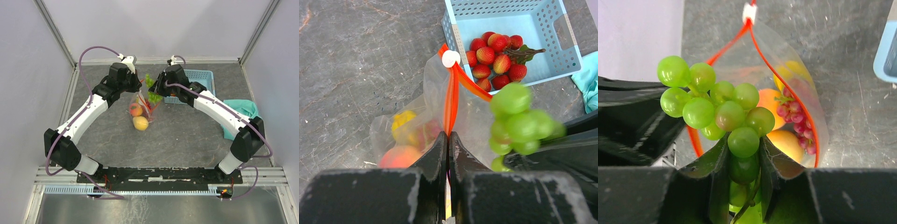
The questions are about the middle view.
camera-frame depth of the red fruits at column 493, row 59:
38.2 cm
